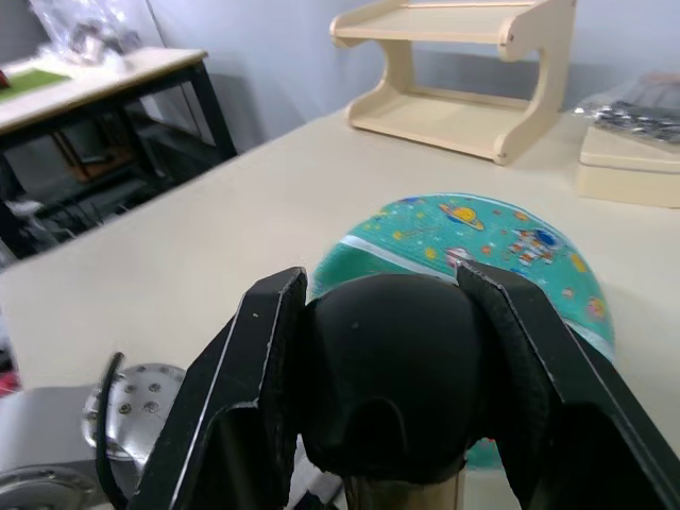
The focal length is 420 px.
Which lies at a shorter distance from the camera: the surface at (x=423, y=357) or the surface at (x=78, y=492)?
Answer: the surface at (x=423, y=357)
Which lies at a shorter distance from the camera: the surface at (x=544, y=111) or the surface at (x=590, y=133)?
Answer: the surface at (x=590, y=133)
Which lies at a shorter distance from the camera: the surface at (x=72, y=479) or the surface at (x=441, y=291)?
Answer: the surface at (x=441, y=291)
Camera distance of the surface at (x=63, y=400)? Write numbers in words.
Answer: twenty-two centimetres
Say how far the surface at (x=72, y=479) is from the surface at (x=441, y=291). Write numbers in words.
Answer: twenty-two centimetres
Could you work out the distance between the surface at (x=63, y=400) and the surface at (x=78, y=492)? Write numbers in words.
Answer: five centimetres
Can you estimate how far the surface at (x=423, y=357) is from the surface at (x=544, y=111)? Write numbers in words.
Answer: sixty-two centimetres
